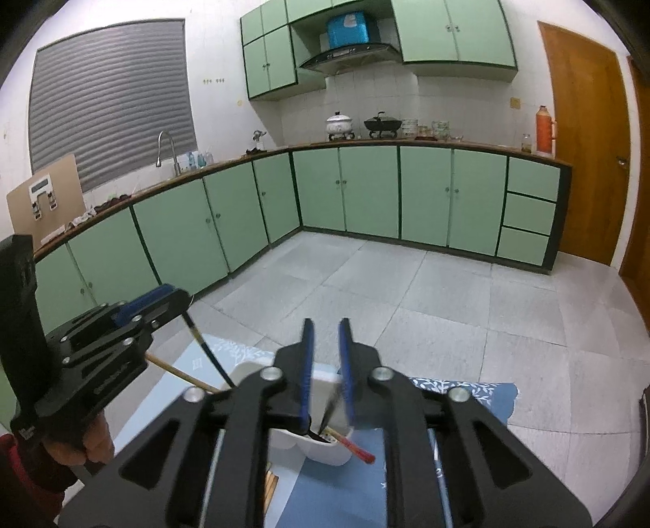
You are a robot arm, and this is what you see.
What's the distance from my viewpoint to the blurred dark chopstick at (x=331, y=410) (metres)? Roughly 0.224 metres
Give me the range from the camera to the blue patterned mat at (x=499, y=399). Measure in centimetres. Roughly 28.4 centimetres
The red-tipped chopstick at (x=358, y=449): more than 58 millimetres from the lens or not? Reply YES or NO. YES
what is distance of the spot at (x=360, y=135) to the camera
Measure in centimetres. Roughly 208.4 centimetres
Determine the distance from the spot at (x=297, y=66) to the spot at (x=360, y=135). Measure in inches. Roughly 34.7 inches
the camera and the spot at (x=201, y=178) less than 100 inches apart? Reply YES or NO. YES
